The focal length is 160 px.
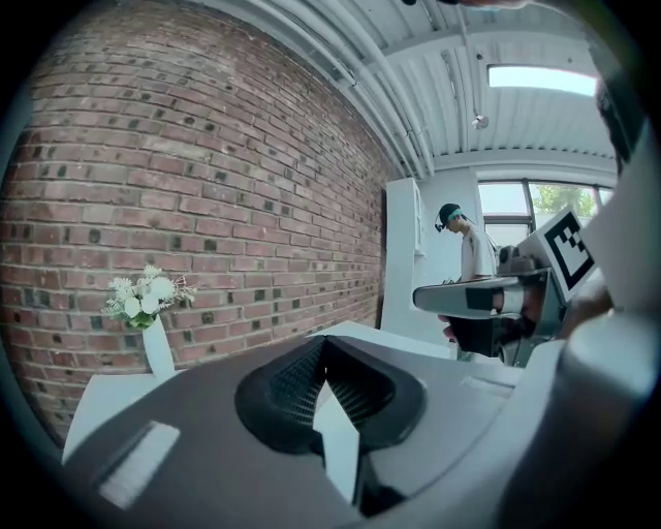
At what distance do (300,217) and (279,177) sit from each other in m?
0.198

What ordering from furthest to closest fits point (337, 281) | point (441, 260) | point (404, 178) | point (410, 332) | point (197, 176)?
point (404, 178)
point (441, 260)
point (410, 332)
point (337, 281)
point (197, 176)

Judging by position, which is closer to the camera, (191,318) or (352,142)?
(191,318)

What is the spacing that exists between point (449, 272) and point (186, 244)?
2680 millimetres

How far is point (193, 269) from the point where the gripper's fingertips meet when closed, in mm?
495

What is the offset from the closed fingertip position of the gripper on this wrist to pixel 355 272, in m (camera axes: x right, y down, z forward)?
(0.192, 0.020, 0.964)

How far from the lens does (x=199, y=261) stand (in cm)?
39.8

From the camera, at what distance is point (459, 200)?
6.066 ft

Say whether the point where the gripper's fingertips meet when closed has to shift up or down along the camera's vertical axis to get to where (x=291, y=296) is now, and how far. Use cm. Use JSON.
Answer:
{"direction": "down", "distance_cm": 9.9}

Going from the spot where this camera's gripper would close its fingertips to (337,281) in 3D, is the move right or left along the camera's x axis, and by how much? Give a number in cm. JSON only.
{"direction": "right", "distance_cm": 5.2}

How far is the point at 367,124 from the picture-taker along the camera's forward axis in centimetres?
123.0

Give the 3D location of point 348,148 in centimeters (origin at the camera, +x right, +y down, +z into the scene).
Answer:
(15.5, -82.4, 97.7)

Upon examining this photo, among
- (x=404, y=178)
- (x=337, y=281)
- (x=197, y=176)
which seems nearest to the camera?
(x=197, y=176)

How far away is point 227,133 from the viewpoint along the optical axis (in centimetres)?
40.9

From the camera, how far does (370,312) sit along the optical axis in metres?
1.296

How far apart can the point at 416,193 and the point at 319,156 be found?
40.33 inches

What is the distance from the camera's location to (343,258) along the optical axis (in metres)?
0.956

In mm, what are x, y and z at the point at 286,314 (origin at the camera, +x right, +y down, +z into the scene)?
(-178, 232, 650)

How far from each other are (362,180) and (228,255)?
1.081 meters

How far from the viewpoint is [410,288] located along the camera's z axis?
1.197 meters

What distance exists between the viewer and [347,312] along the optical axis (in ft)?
3.333

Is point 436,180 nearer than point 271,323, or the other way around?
point 271,323

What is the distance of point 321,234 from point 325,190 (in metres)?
0.248

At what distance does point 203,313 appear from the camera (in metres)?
0.405

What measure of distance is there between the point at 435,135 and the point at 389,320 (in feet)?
8.050

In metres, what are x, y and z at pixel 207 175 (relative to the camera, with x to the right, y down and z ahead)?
(-0.386, -0.279, 0.388)

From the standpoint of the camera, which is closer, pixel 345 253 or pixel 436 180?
pixel 345 253
